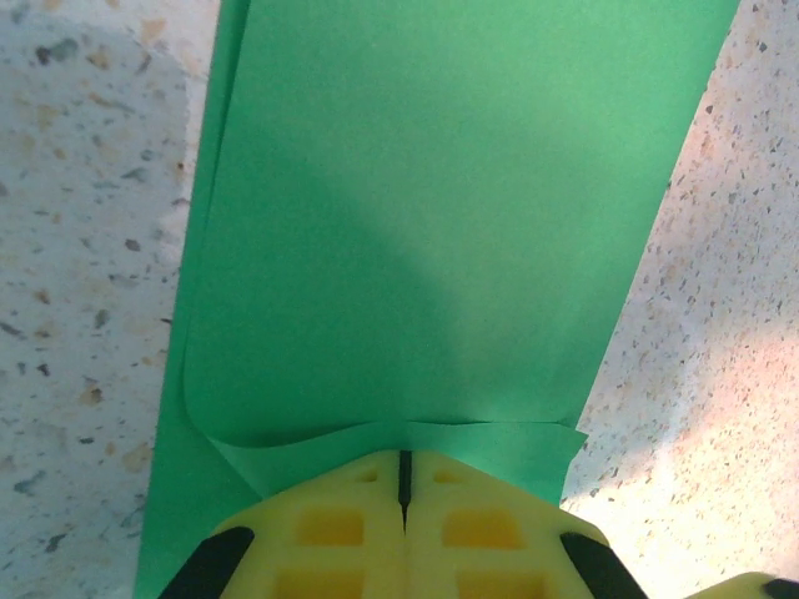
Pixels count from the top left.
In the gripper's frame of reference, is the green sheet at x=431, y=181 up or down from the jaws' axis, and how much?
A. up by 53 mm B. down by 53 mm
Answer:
A. up by 53 mm
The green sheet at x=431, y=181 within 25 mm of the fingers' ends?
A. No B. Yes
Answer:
A. No
